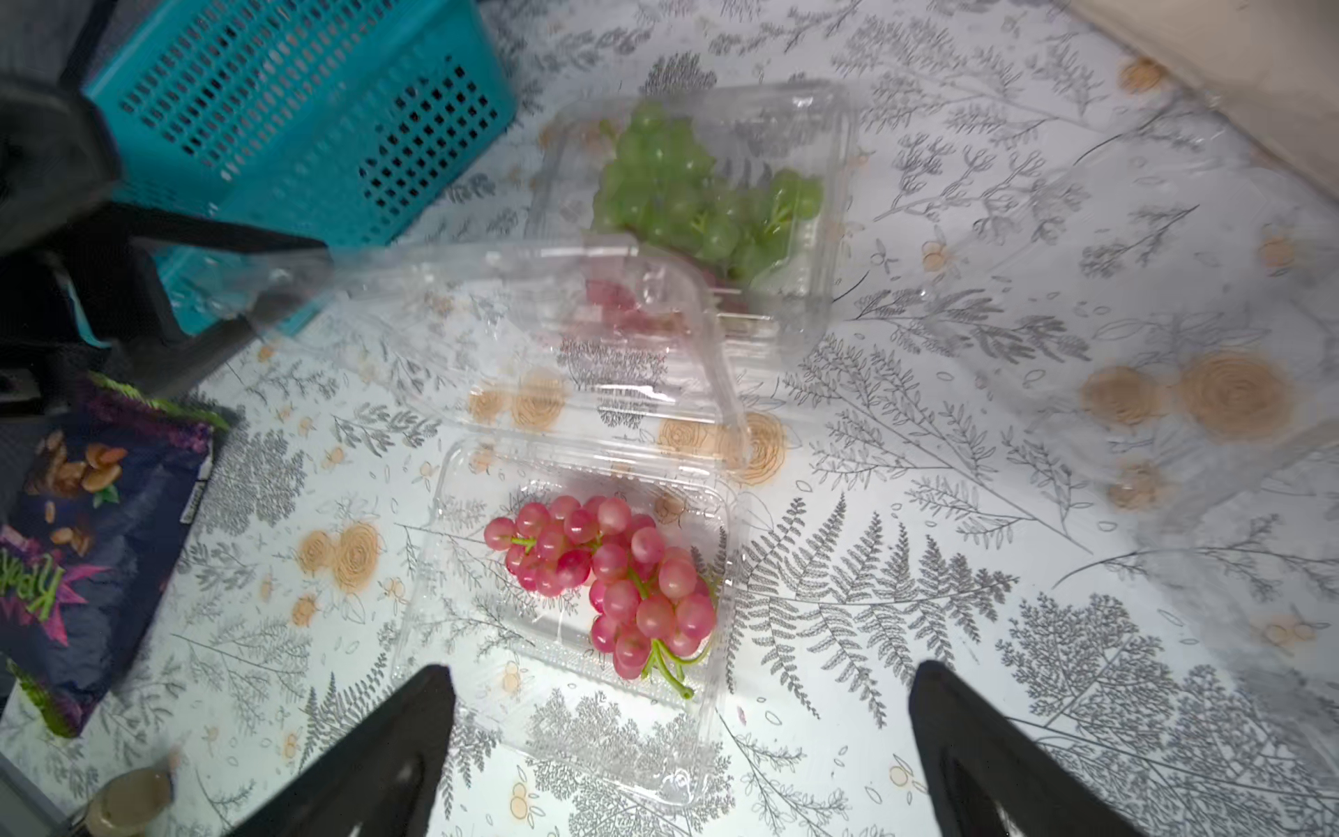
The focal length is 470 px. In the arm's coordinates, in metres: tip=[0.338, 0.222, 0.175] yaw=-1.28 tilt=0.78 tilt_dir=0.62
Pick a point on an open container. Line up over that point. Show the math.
Open container: pixel (465, 571)
Spot straight below the gripper: (774, 611)
Offset right in the picture ≈ -0.199 m
Offset up in the picture ≈ 0.017 m
Picture right, in the arm's axes = (cos(yaw), sin(yaw)) = (cos(-1.28), sin(-1.28)) = (0.287, -0.958)
Picture up, in the arm's axes = (-sin(yaw), cos(yaw)) = (0.958, 0.287)
Move = offset right × picture right + offset up × picture up = -0.199 × (0.287, -0.958) + 0.017 × (0.958, 0.287) = (-0.041, 0.196) m
Goal = tip + move = (0.338, 0.222) + (-0.041, 0.196) = (0.297, 0.418) m
Distance to move = √((-0.041)² + 0.196²) = 0.200 m
Already lined up (within 0.02 m)? 0.200 ≥ 0.02, so no
